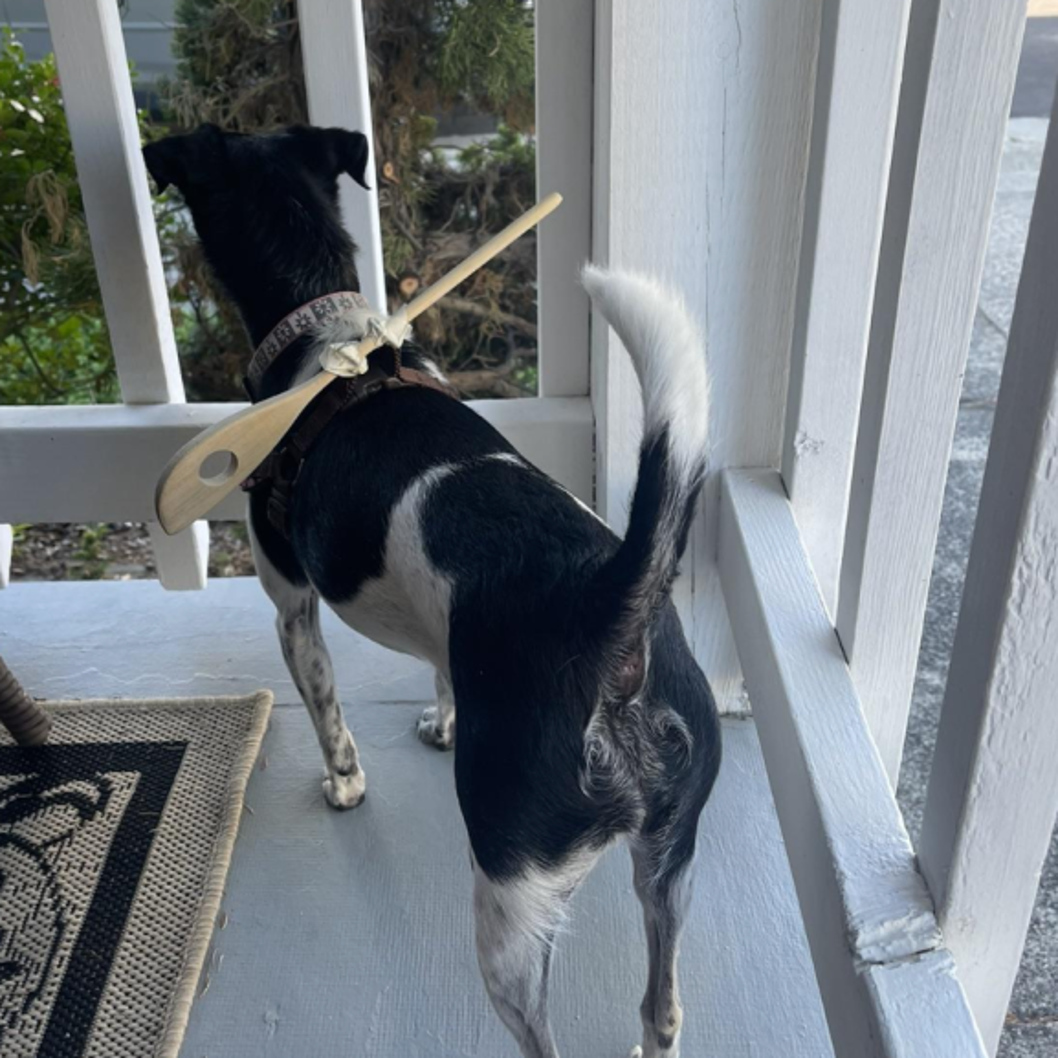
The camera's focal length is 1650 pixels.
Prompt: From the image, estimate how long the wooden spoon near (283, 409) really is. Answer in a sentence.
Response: The longest side of the wooden spoon near (283, 409) is approximately 12.2 inches.

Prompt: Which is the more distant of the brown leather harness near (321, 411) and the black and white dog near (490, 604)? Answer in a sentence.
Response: Of the pair the brown leather harness near (321, 411) and the black and white dog near (490, 604), the one farther out is the brown leather harness.

